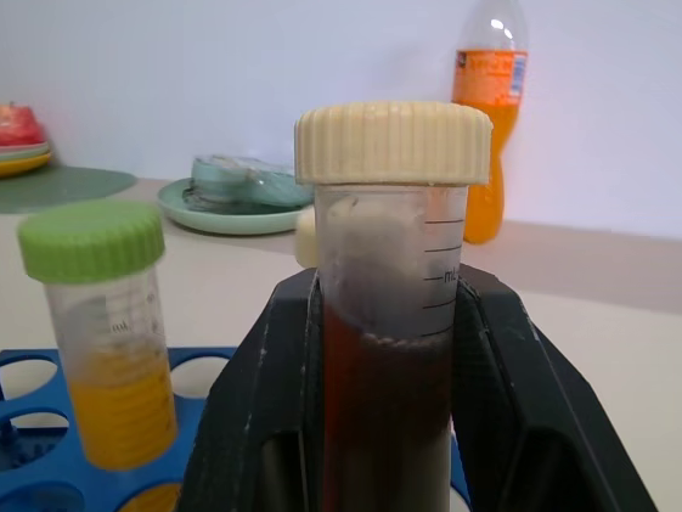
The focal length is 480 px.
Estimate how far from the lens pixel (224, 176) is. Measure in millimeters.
439 mm
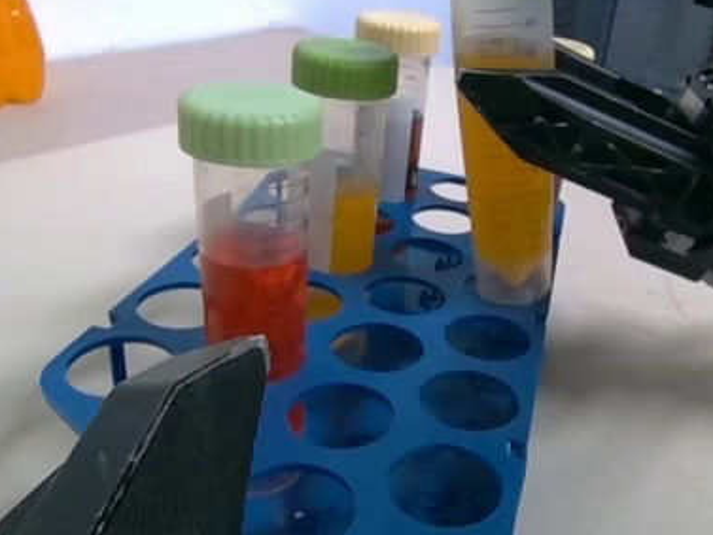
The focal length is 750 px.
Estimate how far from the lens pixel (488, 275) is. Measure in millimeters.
254 mm
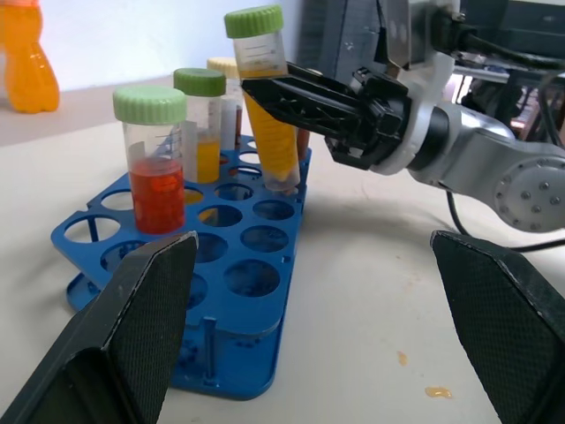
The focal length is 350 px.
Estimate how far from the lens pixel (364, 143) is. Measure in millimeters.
226 mm
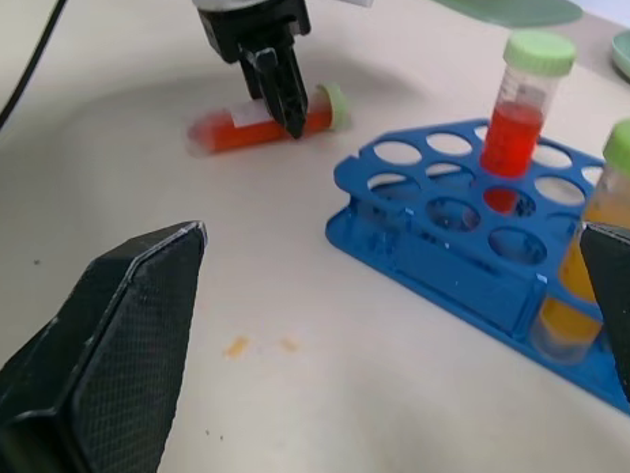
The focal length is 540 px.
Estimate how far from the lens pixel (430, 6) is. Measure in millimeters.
668 mm
